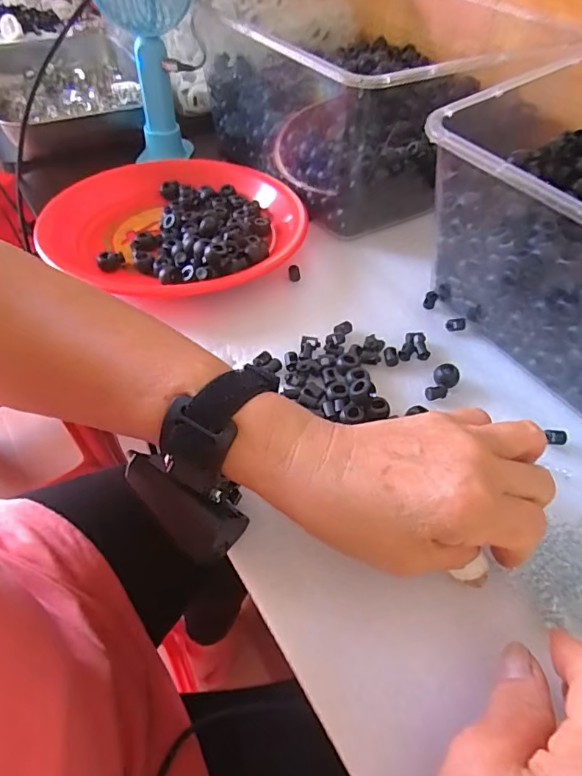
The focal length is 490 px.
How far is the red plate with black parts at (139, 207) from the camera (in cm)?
43.9
